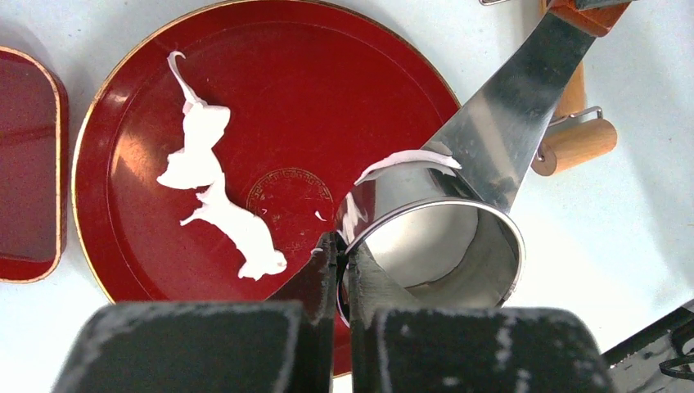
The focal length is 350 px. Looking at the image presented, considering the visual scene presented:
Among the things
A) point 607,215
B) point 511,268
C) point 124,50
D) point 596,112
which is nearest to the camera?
point 511,268

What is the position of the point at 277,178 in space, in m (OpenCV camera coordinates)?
(-0.058, -0.014, 0.279)

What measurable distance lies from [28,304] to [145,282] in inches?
3.84

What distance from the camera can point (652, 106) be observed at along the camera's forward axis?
0.297 m

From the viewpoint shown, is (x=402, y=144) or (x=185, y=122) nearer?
(x=185, y=122)

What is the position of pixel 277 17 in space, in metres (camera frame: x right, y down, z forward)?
(-0.050, -0.124, 0.242)

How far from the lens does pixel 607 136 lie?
10.62 inches

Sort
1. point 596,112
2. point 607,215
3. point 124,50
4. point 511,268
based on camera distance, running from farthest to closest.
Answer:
point 607,215, point 596,112, point 124,50, point 511,268

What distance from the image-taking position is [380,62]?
264 mm

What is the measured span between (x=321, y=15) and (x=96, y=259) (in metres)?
0.241

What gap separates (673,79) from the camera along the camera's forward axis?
293 millimetres

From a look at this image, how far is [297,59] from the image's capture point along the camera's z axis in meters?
0.258

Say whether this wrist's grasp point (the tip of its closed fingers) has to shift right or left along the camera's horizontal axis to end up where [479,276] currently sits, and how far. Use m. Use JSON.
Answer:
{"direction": "right", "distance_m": 0.055}

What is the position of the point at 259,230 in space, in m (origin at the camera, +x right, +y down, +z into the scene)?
(-0.072, 0.027, 0.282)

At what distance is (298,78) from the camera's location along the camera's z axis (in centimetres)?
26.2

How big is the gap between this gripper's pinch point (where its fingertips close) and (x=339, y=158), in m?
0.140

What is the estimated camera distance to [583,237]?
326mm

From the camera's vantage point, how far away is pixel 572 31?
127 millimetres

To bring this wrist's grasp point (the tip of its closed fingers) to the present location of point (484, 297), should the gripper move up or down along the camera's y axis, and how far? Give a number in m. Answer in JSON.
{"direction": "down", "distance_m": 0.022}

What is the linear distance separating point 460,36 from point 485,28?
21 millimetres

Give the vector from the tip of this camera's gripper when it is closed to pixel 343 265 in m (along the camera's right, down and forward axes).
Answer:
(0.000, 0.003, -0.037)

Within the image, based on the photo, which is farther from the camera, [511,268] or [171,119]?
[171,119]

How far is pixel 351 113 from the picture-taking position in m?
0.272

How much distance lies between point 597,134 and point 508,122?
0.606 ft

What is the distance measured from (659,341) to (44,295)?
58.7 centimetres

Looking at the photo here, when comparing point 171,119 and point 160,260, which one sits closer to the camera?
point 171,119

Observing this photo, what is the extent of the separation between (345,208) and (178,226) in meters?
0.199
